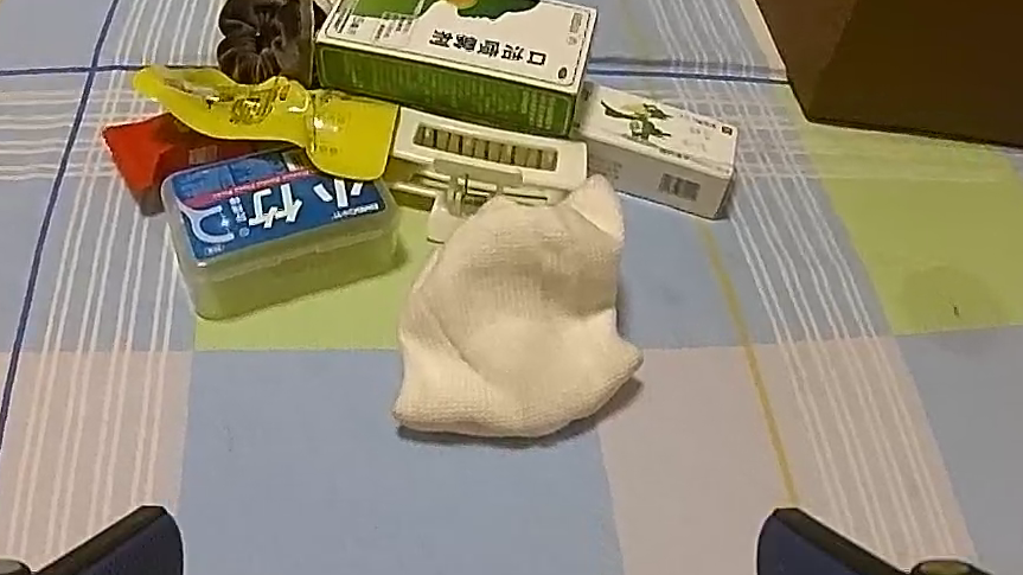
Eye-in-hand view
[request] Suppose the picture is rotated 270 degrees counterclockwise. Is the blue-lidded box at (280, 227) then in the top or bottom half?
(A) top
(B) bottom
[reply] (A)
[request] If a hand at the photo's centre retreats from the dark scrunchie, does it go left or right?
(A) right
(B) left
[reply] (A)
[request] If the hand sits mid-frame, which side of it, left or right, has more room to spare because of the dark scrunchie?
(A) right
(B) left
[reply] (A)
